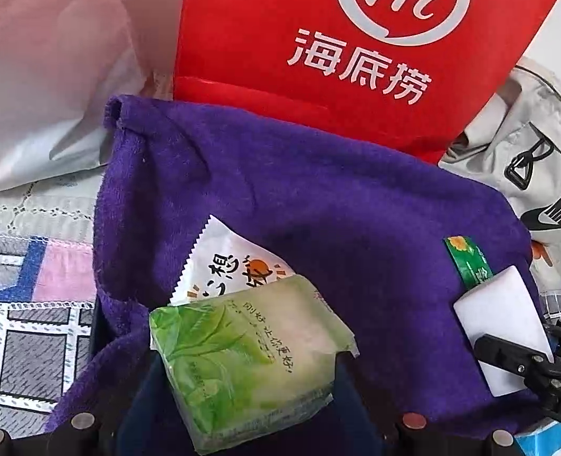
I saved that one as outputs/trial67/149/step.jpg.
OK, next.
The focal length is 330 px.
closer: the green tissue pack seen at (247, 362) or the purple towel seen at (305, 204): The green tissue pack
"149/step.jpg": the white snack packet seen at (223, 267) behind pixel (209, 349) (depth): 5.4 centimeters
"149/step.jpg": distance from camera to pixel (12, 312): 11.9 centimeters
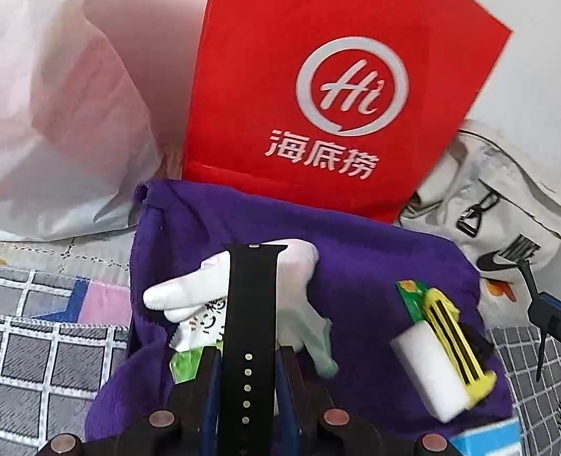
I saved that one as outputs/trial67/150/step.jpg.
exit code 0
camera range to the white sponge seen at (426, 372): 21.2 centimeters
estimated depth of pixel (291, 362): 10.5 centimeters
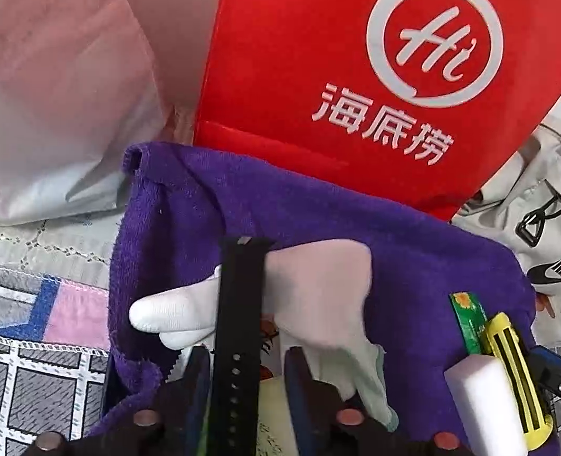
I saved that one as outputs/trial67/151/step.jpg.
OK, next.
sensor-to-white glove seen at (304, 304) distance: 13.8 centimeters
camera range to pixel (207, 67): 16.4 centimeters
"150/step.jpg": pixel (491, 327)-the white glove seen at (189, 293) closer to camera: The white glove seen at (189, 293)
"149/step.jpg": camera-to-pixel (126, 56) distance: 16.0 centimeters
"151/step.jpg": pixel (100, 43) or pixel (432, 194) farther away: Pixel (432, 194)
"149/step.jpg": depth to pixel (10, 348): 10.9 centimeters
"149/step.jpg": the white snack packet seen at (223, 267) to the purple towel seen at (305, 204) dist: 7.7 centimeters
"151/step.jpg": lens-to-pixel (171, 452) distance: 6.0 centimeters
